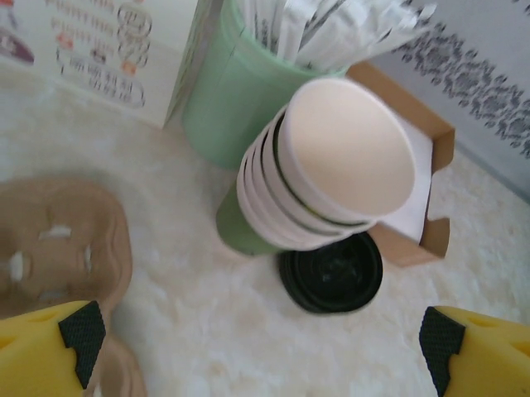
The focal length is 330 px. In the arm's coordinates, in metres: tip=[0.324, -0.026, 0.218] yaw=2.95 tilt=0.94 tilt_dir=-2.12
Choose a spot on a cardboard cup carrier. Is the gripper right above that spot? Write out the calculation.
Cardboard cup carrier: at (59, 240)
Spot straight below the gripper: (151, 331)
Error right in the picture ≈ -0.081 m
Error up in the picture ≈ 0.066 m
Picture right, in the arm's axes = (cos(yaw), sin(yaw)) = (cos(2.95), sin(2.95)) = (-0.982, 0.190)
Picture up, in the arm's axes = (-sin(yaw), cos(yaw)) = (-0.190, -0.982)
Move = error right * picture right + error up * picture up = -0.081 * (-0.982, 0.190) + 0.066 * (-0.190, -0.982) = (0.067, -0.080) m
Target = tip + move = (0.324, -0.026) + (0.067, -0.080) = (0.391, -0.106) m
Length of the move = sqrt(0.067^2 + (-0.080)^2) = 0.104 m
Lined up (within 0.02 m)? 0.104 >= 0.02, so no
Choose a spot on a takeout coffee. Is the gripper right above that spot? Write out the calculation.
Takeout coffee: at (346, 153)
Spot straight below the gripper: (151, 331)
Error right in the picture ≈ 0.079 m
Error up in the picture ≈ 0.101 m
Picture right, in the arm's axes = (cos(yaw), sin(yaw)) = (cos(2.95), sin(2.95)) = (-0.982, 0.190)
Picture up, in the arm's axes = (-sin(yaw), cos(yaw)) = (-0.190, -0.982)
Move = error right * picture right + error up * picture up = 0.079 * (-0.982, 0.190) + 0.101 * (-0.190, -0.982) = (-0.097, -0.084) m
Target = tip + move = (0.324, -0.026) + (-0.097, -0.084) = (0.227, -0.110) m
Length of the move = sqrt((-0.097)^2 + (-0.084)^2) = 0.128 m
Lined up (within 0.02 m)? 0.128 >= 0.02, so no
